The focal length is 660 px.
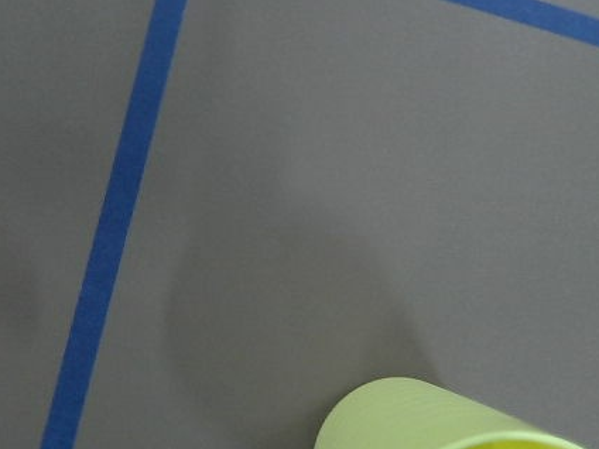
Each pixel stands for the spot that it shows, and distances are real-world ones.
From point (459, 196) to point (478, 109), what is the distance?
0.03m

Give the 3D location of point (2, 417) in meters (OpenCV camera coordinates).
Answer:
(-0.094, 0.061, 0.208)

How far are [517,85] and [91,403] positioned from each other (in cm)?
18.0

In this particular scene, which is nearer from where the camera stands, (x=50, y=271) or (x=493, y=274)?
(x=50, y=271)

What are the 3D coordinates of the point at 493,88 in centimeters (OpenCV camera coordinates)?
(6.8, -4.8, 23.0)

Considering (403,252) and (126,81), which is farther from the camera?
(403,252)

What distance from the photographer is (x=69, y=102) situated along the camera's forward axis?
0.20 m

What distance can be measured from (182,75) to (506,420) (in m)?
0.14

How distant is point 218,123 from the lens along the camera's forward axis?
21.5 cm

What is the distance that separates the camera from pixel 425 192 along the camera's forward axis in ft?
0.75

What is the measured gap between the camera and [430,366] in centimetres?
23.3

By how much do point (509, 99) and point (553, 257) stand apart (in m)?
0.06

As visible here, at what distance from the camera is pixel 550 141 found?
0.23 metres

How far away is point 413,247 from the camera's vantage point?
229mm

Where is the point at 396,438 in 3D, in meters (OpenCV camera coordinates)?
(0.024, 0.054, 0.171)

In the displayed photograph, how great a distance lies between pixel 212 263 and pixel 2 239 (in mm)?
66

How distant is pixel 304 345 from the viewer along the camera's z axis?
0.23 metres

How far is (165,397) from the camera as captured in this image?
0.714 feet

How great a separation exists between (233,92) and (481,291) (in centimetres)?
11.0

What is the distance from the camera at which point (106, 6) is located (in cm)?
20.5
